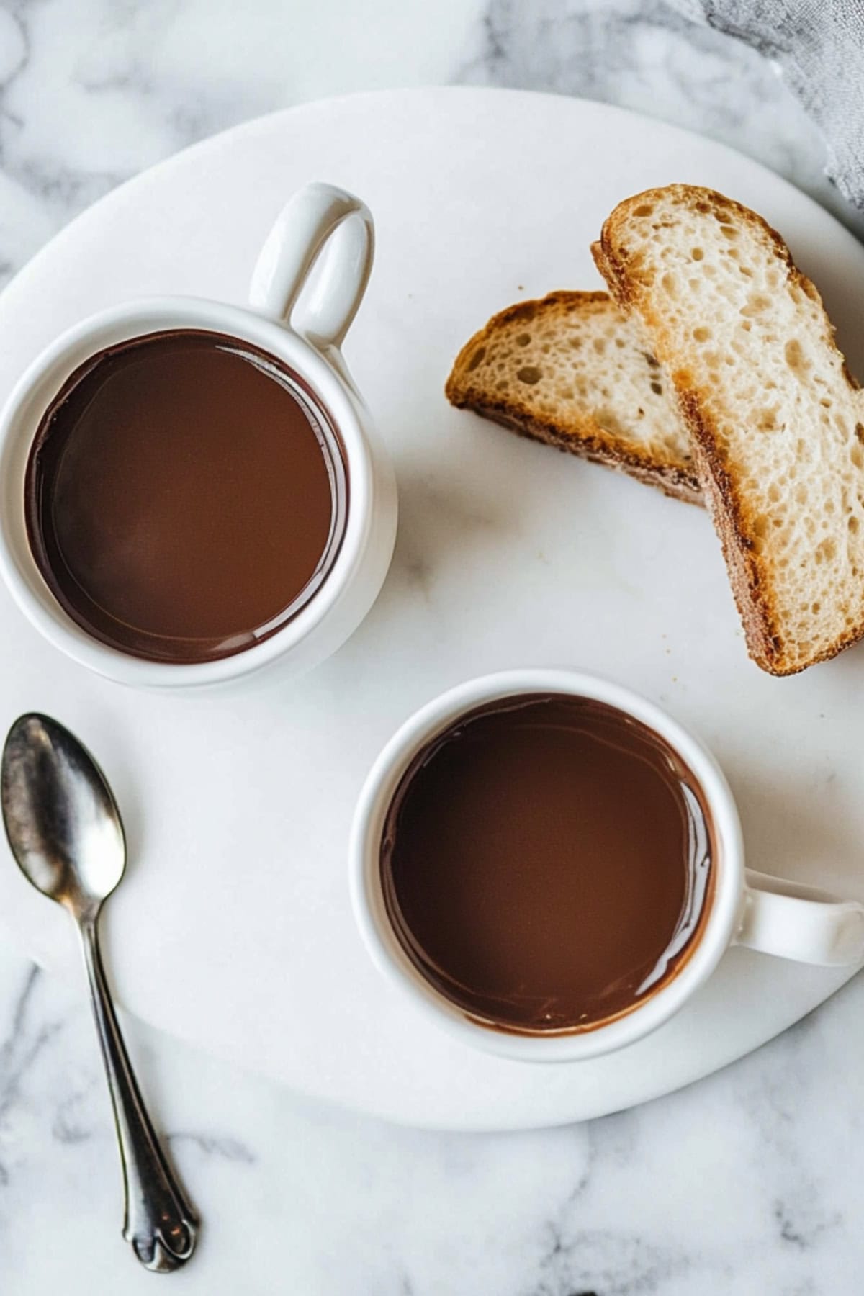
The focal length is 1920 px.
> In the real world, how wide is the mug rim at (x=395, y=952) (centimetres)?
About 8.2 centimetres across.
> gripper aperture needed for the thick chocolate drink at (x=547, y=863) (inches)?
That'd be about 2.9 inches.
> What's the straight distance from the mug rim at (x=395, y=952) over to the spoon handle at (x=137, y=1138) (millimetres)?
94 millimetres
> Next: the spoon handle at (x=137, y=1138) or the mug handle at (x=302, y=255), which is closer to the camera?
Closer: the mug handle
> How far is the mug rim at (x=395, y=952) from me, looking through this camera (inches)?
15.9 inches, roughly.
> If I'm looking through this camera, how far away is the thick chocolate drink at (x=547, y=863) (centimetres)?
The thick chocolate drink at (x=547, y=863) sits about 41.1 centimetres away.
